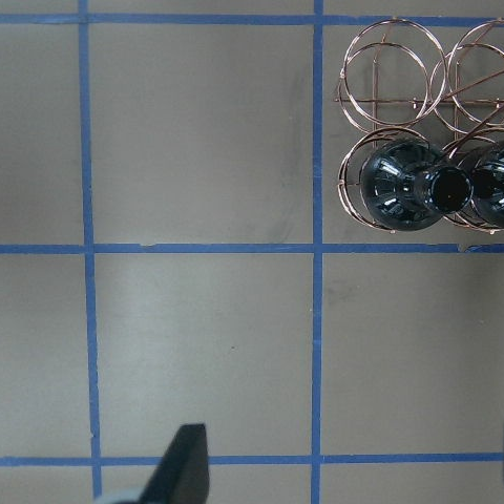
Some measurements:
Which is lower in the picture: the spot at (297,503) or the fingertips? the spot at (297,503)
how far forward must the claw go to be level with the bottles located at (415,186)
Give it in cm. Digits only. 16.3
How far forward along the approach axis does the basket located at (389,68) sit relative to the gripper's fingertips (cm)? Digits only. 38.2
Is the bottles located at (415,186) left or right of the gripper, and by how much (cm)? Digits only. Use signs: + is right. +5.1
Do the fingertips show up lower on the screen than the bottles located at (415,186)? yes
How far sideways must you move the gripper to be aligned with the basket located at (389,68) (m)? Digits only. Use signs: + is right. +0.064
